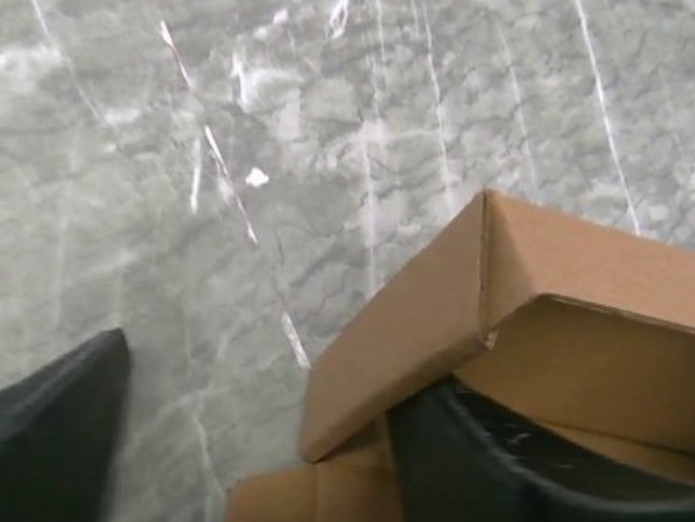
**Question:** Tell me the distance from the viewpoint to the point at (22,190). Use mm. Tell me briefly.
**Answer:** The camera is 161 mm from the point at (22,190).

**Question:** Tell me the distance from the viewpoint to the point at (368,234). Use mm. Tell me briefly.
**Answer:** The camera is 196 mm from the point at (368,234).

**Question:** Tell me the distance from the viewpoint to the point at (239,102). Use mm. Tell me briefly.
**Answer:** The camera is 198 mm from the point at (239,102).

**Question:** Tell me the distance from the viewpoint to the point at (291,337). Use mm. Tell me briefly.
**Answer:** The camera is 173 mm from the point at (291,337).

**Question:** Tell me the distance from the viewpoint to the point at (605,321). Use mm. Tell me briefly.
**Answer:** The camera is 123 mm from the point at (605,321).

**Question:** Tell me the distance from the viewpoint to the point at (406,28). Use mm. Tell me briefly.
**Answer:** The camera is 238 mm from the point at (406,28).

